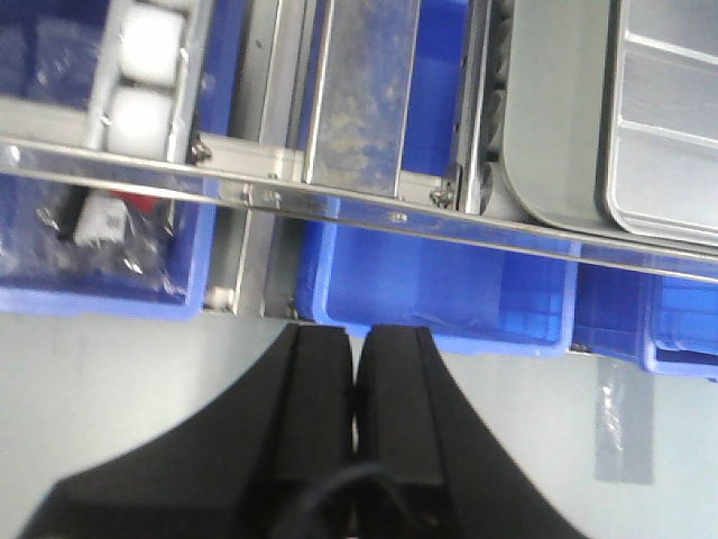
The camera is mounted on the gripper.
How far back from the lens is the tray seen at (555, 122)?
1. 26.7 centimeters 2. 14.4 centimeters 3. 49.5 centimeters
1.
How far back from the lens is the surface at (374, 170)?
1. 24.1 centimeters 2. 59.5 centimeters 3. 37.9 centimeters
1.
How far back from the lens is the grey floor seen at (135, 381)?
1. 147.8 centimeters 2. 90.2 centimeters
2.
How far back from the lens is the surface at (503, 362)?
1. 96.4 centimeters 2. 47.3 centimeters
1.
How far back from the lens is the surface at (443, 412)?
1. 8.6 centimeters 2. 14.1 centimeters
1.
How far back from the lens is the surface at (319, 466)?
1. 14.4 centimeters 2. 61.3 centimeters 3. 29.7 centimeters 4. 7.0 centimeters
4.
